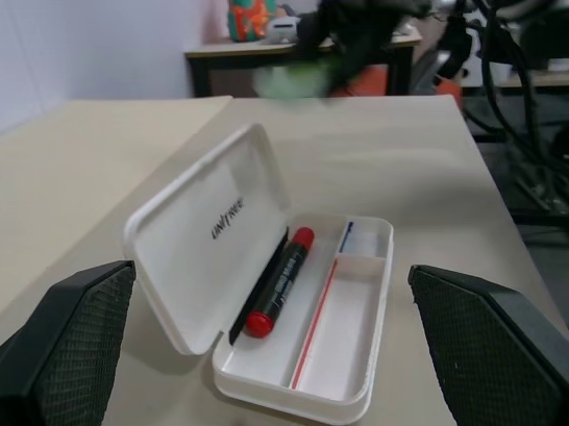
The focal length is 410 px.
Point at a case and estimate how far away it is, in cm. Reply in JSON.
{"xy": [205, 242], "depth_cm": 23.3}
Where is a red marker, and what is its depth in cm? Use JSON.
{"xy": [261, 322], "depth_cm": 23.4}
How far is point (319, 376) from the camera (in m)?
0.22
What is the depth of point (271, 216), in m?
0.31
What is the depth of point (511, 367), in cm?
6.6
